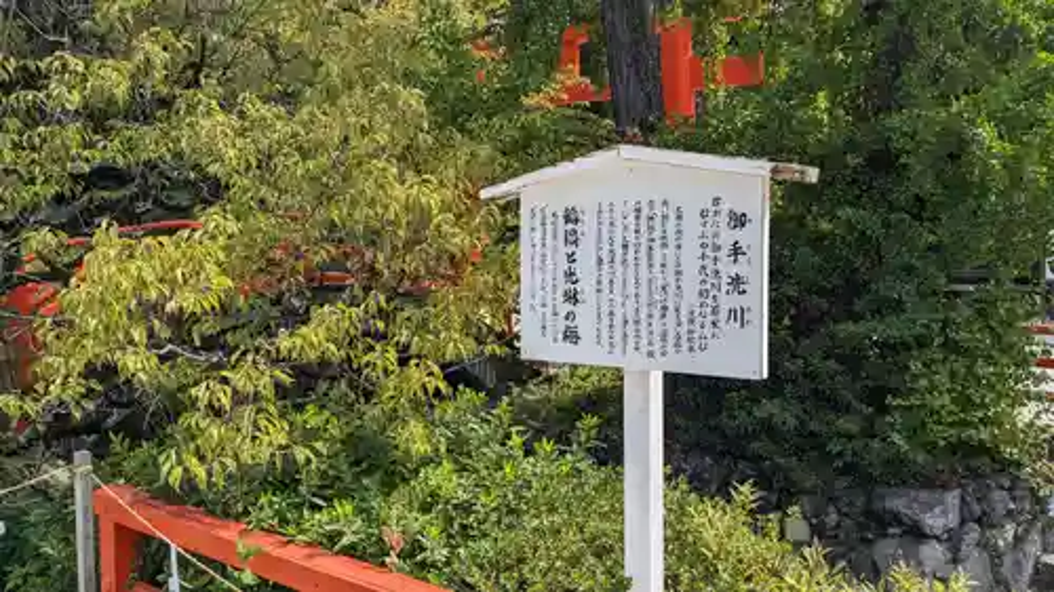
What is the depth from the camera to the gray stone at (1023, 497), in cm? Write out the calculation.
Edge pixels: (1016, 480), (1030, 514)
True size parallel to the image plane: about 21.9 cm
Size in pixels = sqrt((1030 - 1016)^2 + (514 - 480)^2) = 37 px
Focal length: about 990 px
Distance from the camera = focal length * true size / size in pixels = 990 * 21.9 / 37 = 586.0 cm
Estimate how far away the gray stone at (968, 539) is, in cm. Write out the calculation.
Edge pixels: (969, 522), (962, 562)
True size parallel to the image plane: about 22.3 cm
Size in pixels = sqrt((969 - 962)^2 + (562 - 522)^2) = 41 px
Distance from the camera = focal length * true size / size in pixels = 990 * 22.3 / 41 = 538.5 cm
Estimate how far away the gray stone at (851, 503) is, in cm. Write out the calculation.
Edge pixels: (835, 503), (868, 503)
True size parallel to the image plane: about 18.8 cm
Size in pixels = 868 - 835 = 33 px
Distance from the camera = focal length * true size / size in pixels = 990 * 18.8 / 33 = 564.0 cm
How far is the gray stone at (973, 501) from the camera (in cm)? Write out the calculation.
Edge pixels: (971, 480), (972, 521)
True size parallel to the image plane: about 23.1 cm
Size in pixels = sqrt((972 - 971)^2 + (521 - 480)^2) = 41 px
Distance from the camera = focal length * true size / size in pixels = 990 * 23.1 / 41 = 557.8 cm
